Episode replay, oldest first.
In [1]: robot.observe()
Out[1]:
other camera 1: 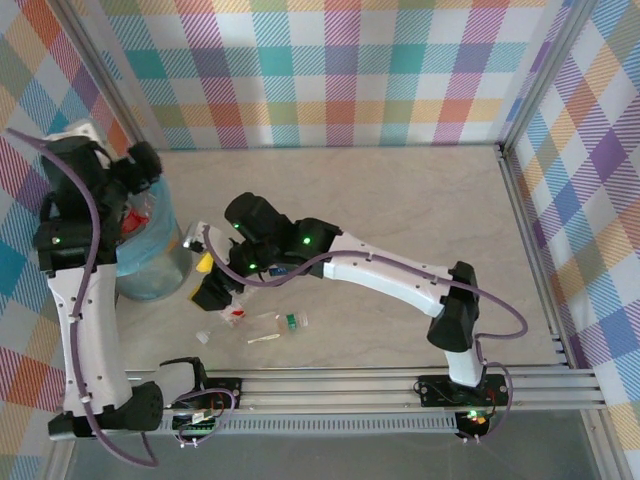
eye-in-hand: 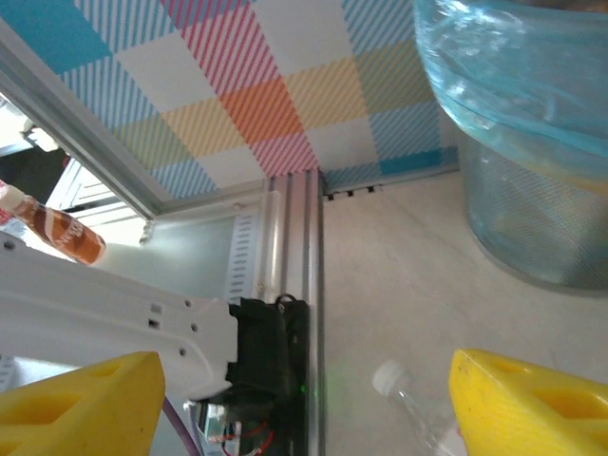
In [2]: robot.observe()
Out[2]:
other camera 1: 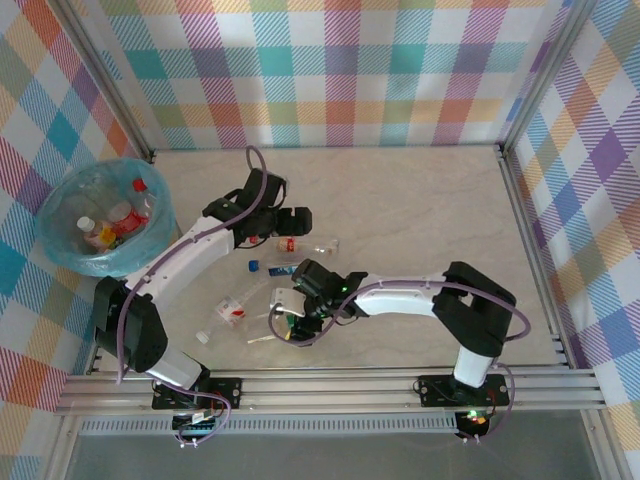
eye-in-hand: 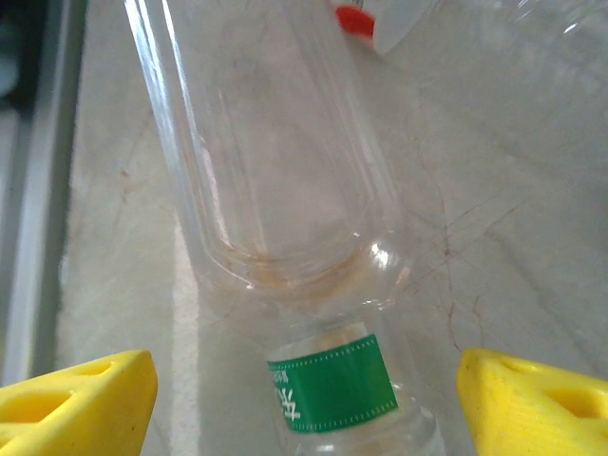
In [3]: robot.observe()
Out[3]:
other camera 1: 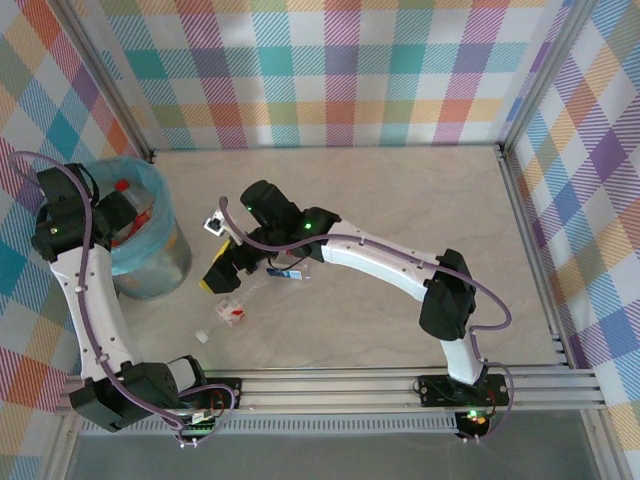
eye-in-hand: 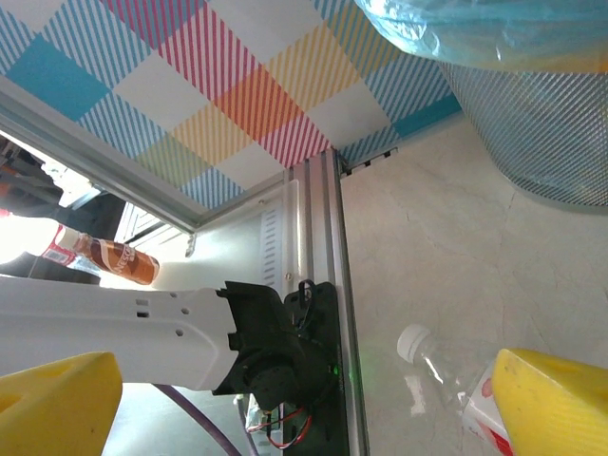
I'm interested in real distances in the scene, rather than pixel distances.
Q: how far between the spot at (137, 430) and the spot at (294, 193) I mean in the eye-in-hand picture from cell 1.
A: Approx. 48.7 centimetres.
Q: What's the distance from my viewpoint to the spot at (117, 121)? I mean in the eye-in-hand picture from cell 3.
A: Approx. 50.5 centimetres.
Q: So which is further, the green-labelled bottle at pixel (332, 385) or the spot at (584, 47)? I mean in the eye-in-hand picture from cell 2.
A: The spot at (584, 47).
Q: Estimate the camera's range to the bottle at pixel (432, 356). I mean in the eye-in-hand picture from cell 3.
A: Approx. 31.4 centimetres.
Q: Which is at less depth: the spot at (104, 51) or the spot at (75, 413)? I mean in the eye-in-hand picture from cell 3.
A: The spot at (75, 413).
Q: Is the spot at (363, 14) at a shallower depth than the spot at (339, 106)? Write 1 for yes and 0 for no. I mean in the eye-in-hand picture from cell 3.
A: 1
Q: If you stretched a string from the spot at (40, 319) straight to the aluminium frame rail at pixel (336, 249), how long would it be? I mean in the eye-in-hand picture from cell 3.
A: Approx. 31.3 centimetres.
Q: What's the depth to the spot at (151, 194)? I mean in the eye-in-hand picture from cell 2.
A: Approx. 15.1 centimetres.
